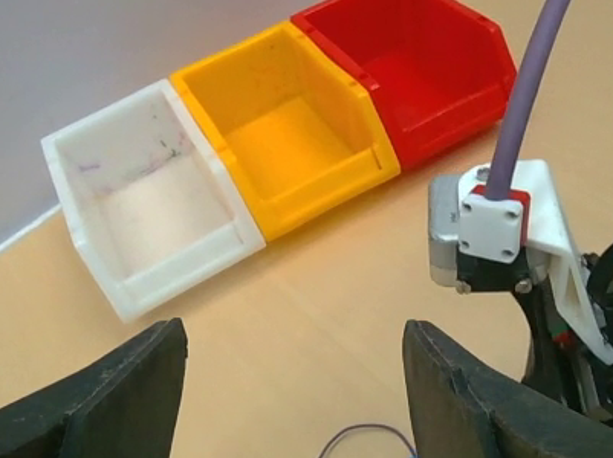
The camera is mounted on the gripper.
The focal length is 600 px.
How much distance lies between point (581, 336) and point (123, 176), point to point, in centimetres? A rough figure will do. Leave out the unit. 45
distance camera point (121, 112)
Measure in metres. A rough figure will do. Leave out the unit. 0.52
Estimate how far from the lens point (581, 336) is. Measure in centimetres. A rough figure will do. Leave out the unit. 21
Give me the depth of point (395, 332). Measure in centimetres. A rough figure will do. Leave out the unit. 41
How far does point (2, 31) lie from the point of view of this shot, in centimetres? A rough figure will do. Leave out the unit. 47
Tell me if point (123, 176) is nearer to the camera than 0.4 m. No
